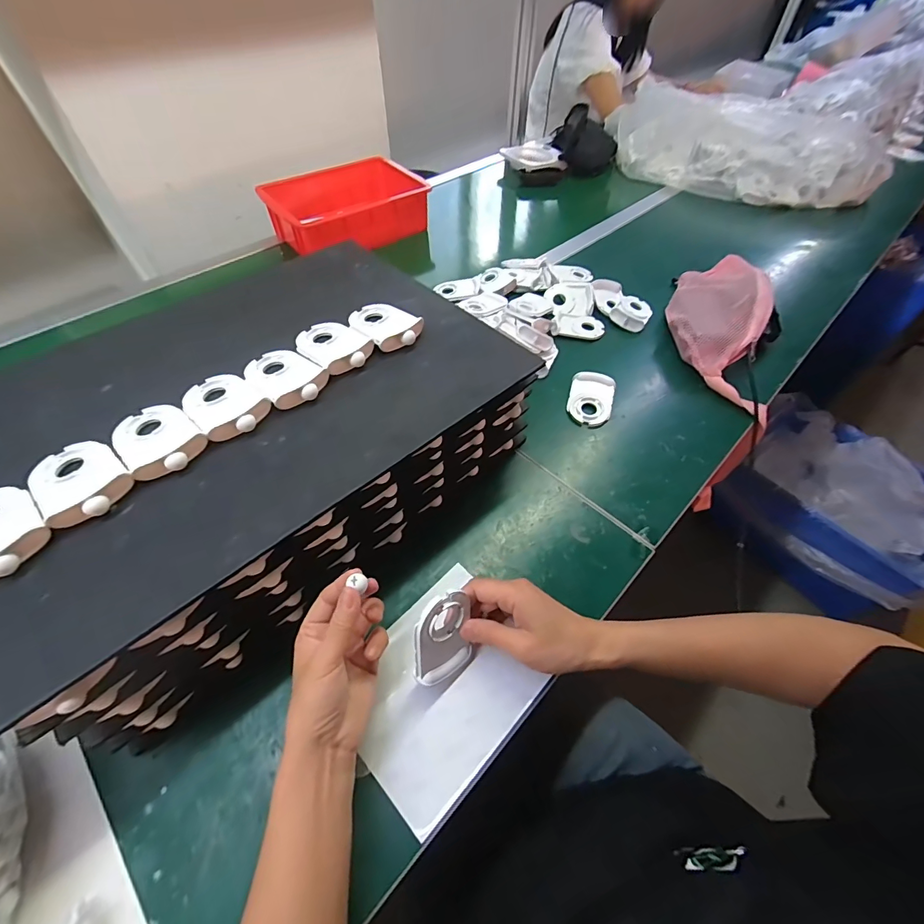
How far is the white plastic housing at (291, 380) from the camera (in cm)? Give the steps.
Endpoints: (263, 354), (312, 400)
True span ≈ 6.5 cm
Span in the image = √((312 − 263)² + (400 − 354)²) = 67 px
Focal length ≈ 420 px
Depth = focal length × true span / span in the image = 420 × 6.5 / 67 = 40.7 cm
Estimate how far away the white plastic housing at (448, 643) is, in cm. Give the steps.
Endpoints: (445, 593), (445, 679)
True span ≈ 7.3 cm
Span in the image = 679 − 593 = 86 px
Depth = focal length × true span / span in the image = 420 × 7.3 / 86 = 35.7 cm
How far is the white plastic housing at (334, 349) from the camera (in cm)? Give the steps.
Endpoints: (309, 328), (362, 366)
True span ≈ 6.7 cm
Span in the image = √((362 − 309)² + (366 − 328)²) = 65 px
Depth = focal length × true span / span in the image = 420 × 6.7 / 65 = 43.3 cm
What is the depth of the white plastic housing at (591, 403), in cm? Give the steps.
Endpoints: (591, 371), (591, 428)
True span ≈ 7.9 cm
Span in the image = 428 − 371 = 57 px
Depth = focal length × true span / span in the image = 420 × 7.9 / 57 = 58.2 cm
